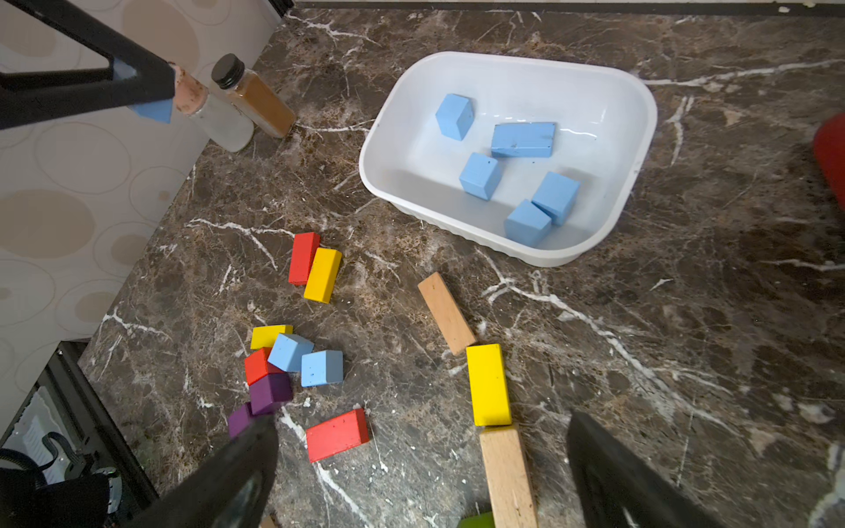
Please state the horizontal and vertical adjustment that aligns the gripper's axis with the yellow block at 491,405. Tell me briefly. You'd move 5.8 centimetres to the right and 12.4 centimetres down.
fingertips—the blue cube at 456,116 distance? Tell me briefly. About 30.7 centimetres straight-line.
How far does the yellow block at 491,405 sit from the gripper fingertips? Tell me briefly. Around 17.5 centimetres, I'd say.
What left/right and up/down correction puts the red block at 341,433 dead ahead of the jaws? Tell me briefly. Correction is 7.8 centimetres to the left and 17.8 centimetres down.
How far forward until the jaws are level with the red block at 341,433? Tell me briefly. Roughly 12.3 centimetres.
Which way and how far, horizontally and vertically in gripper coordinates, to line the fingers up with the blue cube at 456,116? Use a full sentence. The gripper should go 3.6 centimetres to the right and 7.6 centimetres up.
